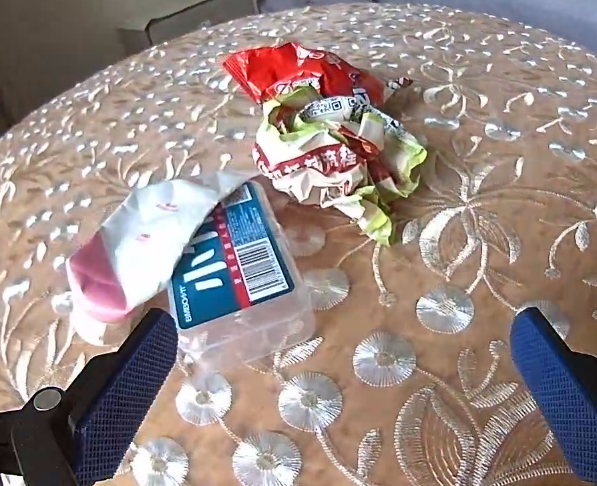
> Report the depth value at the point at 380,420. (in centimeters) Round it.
It's 14 centimetres away.
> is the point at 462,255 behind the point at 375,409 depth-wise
yes
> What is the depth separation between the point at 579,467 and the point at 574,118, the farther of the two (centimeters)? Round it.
The point at 574,118 sits 18 centimetres further back.
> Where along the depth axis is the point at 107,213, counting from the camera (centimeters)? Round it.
That's 26 centimetres.
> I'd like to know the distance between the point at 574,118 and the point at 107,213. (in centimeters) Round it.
They're about 34 centimetres apart.
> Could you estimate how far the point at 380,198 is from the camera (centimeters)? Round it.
Estimated at 21 centimetres.
